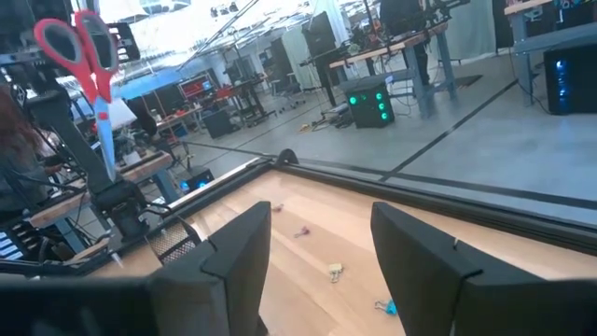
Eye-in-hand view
Input: how far away is pixel (151, 23) from the camera in this shot
Output: roughly 4.3m
Input: Check: pixel (63, 198) nearer than 5m to camera?
Output: yes
Input: I need to know: is pixel (245, 113) over 2m from the camera?
Output: yes
Input: How much larger is the depth of pixel (338, 160) than that of pixel (445, 135)?
Output: roughly 0.4m
Input: How far does the camera sit from pixel (34, 220)?
Output: roughly 1.7m
Input: How far does pixel (548, 35) lie from the point of view of this shot?
Output: roughly 2.3m
Input: Let me check the distance from pixel (34, 220) to pixel (245, 113).
Output: roughly 3.7m
